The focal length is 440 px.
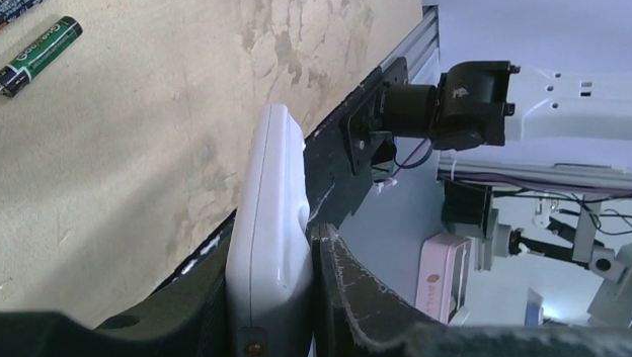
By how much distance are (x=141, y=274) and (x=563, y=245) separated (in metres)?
1.43

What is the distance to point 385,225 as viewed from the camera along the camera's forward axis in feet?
1.98

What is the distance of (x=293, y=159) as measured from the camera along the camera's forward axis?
0.15 m

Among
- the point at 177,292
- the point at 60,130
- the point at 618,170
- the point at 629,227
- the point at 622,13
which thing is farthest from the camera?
the point at 629,227

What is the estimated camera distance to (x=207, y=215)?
0.946 feet

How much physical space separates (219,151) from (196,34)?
0.08m

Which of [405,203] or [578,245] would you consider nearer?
[405,203]

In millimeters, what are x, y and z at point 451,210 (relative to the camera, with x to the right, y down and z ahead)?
(281, 67, 914)

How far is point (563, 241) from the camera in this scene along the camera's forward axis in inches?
54.27

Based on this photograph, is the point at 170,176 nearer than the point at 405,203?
Yes

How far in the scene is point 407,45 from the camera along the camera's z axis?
61.4 centimetres

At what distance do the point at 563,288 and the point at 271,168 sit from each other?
3370 mm

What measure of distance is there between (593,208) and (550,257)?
639 mm

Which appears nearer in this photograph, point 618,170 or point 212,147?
point 212,147

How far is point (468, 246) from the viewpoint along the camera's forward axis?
2.856ft

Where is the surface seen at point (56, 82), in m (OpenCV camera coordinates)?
(-0.115, -0.043, 0.188)

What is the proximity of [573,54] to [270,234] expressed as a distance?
2.330 feet

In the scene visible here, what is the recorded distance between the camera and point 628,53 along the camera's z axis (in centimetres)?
62.1

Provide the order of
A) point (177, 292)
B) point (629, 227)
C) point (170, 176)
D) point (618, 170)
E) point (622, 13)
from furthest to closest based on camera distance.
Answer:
1. point (629, 227)
2. point (618, 170)
3. point (622, 13)
4. point (170, 176)
5. point (177, 292)

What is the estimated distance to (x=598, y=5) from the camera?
607 mm

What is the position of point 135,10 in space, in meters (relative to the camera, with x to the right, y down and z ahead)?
(-0.094, -0.087, 0.219)

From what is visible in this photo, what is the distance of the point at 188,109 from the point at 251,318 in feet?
0.62

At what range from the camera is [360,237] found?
0.52 m
